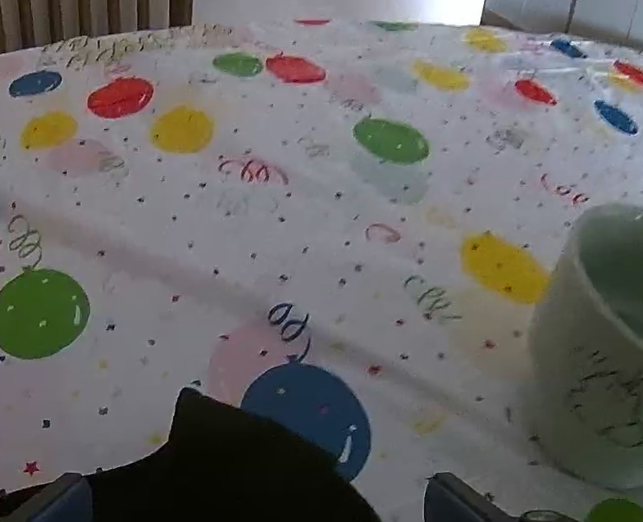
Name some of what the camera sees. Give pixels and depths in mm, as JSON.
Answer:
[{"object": "table", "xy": [184, 298], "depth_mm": 249}]

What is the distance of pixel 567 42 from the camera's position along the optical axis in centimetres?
58.7

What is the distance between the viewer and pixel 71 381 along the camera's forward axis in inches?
8.28

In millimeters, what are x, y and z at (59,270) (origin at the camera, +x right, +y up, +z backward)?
(-114, -2, -253)

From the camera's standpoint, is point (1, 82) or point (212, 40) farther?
point (212, 40)

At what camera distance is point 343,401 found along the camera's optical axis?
0.219m

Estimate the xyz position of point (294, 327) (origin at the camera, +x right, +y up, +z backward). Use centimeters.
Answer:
(-1.1, -2.6, -24.4)

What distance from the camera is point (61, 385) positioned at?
20.8 centimetres

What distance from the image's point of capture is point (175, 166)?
0.320m

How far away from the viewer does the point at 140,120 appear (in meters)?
0.355

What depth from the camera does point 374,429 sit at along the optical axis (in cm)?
21.2

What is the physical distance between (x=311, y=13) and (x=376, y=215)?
103.0cm

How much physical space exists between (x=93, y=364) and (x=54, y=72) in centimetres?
27.8

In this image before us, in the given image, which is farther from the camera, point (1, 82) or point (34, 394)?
point (1, 82)

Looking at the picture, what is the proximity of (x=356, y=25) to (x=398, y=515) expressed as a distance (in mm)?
439

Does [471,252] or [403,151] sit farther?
[403,151]

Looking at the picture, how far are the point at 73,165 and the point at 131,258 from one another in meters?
0.090

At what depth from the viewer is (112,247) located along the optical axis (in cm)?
26.6
